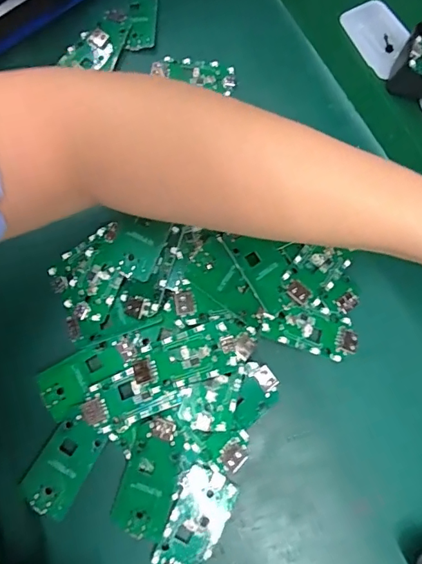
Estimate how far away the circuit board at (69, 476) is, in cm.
26.5
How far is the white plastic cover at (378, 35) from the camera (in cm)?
36.1
